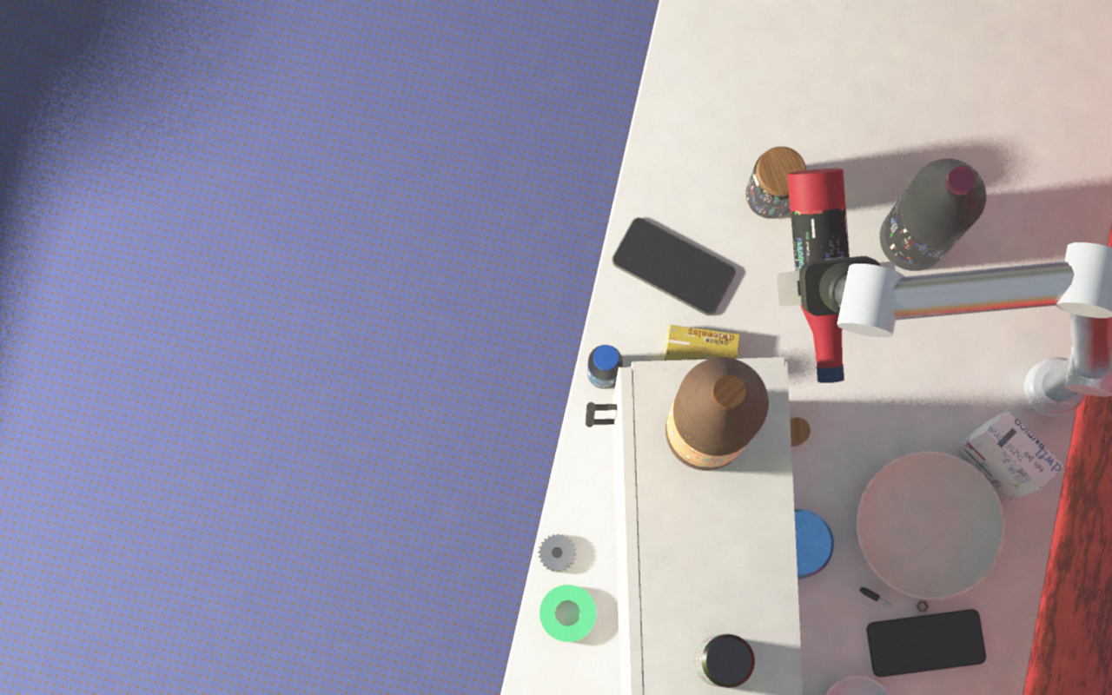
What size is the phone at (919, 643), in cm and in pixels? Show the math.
Physical size: about 14.1 cm
Opposite edges: (869, 650), (982, 635)
Apparent size = sqrt((982 - 869)^2 + (650 - 635)^2) = 114 px
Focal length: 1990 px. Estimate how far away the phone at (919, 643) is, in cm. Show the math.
Distance from the camera = focal length * physical size / apparent size = 1990 * 14.1 / 114 = 246.1 cm
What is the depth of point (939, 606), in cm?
246.4
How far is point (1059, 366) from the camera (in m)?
2.40
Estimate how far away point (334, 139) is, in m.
3.48
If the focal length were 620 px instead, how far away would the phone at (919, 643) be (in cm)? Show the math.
Distance from the camera = focal length * physical size / apparent size = 620 * 14.1 / 114 = 76.7 cm
